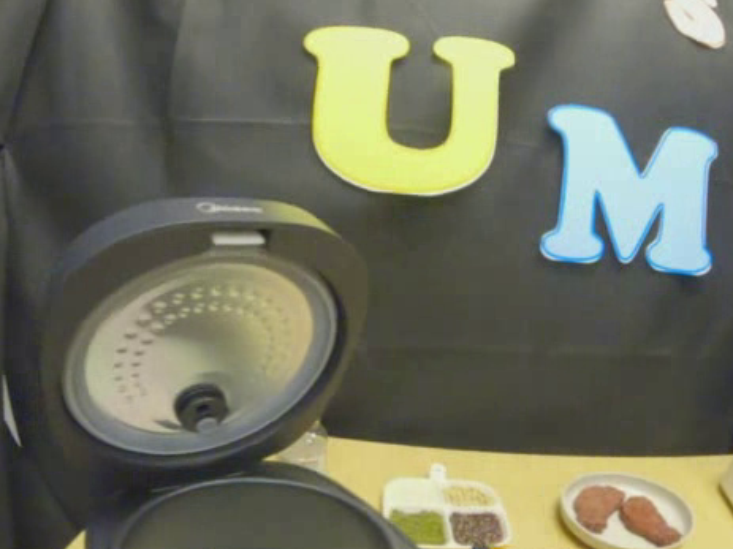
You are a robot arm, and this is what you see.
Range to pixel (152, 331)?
Roughly 32.8 centimeters.
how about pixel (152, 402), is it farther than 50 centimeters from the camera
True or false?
False.
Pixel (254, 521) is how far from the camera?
About 41.1 centimeters.
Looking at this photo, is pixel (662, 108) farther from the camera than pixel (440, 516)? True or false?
True.
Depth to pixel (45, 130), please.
About 74.8 centimeters.
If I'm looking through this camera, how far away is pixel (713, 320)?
I'd estimate 87.4 centimeters.
